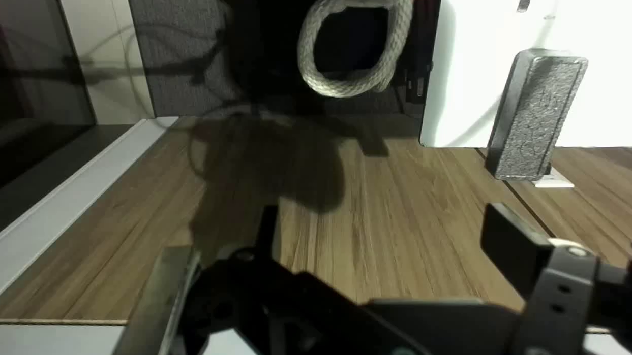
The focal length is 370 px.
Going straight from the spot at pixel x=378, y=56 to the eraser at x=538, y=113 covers 16.7 cm.
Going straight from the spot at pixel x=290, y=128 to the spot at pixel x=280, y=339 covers 113.5 cm.
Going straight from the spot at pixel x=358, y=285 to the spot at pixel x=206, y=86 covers 96.6 cm.
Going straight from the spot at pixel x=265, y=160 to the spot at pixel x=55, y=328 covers 58.8 cm.
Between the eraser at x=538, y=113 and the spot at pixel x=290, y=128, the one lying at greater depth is the spot at pixel x=290, y=128.
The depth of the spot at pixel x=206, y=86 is 130.3 cm.
